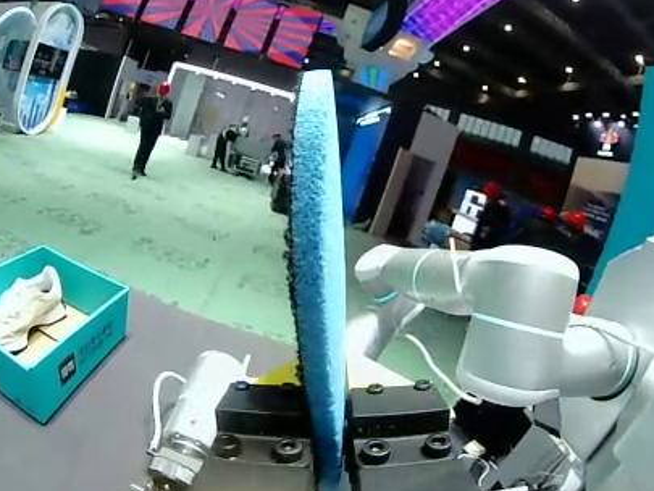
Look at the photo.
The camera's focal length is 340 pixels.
Quick one: the spot at pixel (574, 75) or the spot at pixel (79, 394), which is farther out from the camera?
A. the spot at pixel (574, 75) B. the spot at pixel (79, 394)
Answer: A
How far does the camera sit from the spot at pixel (457, 328)?
A. 2.10 m B. 5.77 m C. 3.48 m D. 9.57 m
Answer: C
Depth of the spot at pixel (373, 94) from the viewer?
A. 2.84 m B. 6.07 m C. 12.99 m
Answer: B
For the spot at pixel (254, 288) and the spot at pixel (188, 180), which is farther from the camera?
A. the spot at pixel (254, 288) B. the spot at pixel (188, 180)
Answer: B
